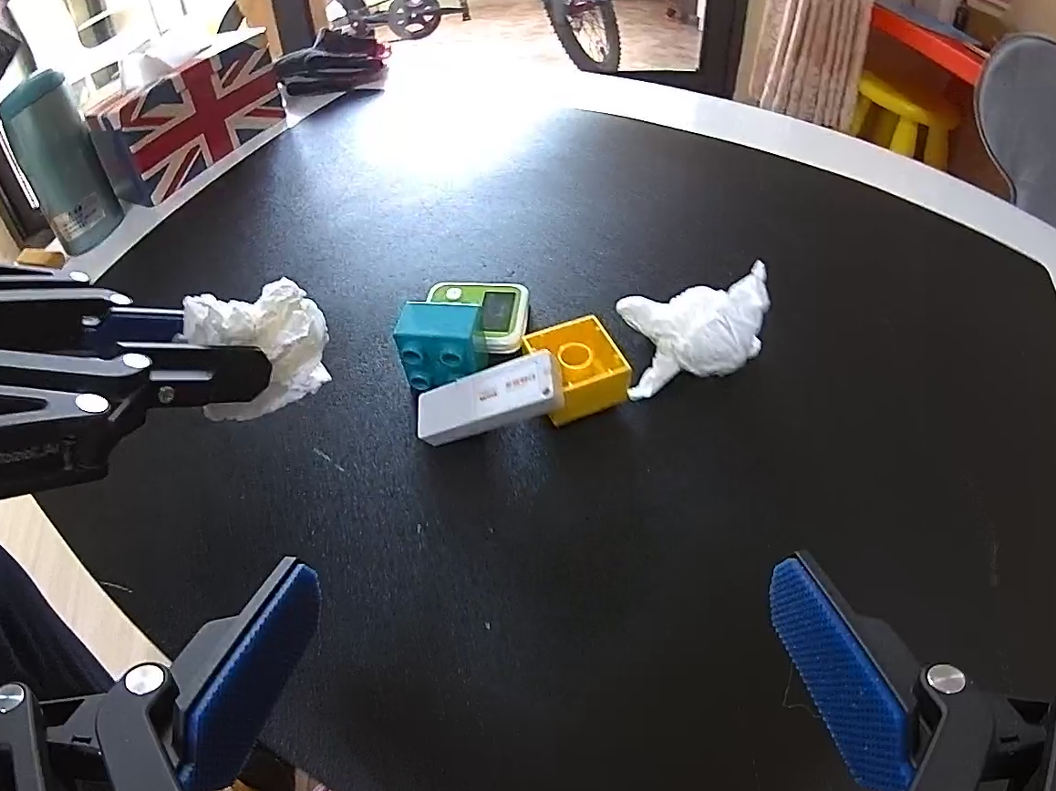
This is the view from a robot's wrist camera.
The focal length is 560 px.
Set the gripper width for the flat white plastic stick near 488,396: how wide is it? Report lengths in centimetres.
2.3 cm
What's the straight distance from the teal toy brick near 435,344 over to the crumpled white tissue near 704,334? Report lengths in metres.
0.103 m
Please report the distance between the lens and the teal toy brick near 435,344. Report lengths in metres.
0.209 m
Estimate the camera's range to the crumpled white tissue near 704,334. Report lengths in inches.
8.2 in
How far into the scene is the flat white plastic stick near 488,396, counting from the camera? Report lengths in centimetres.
19.8 cm
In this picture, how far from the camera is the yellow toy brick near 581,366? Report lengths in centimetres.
20.6 cm
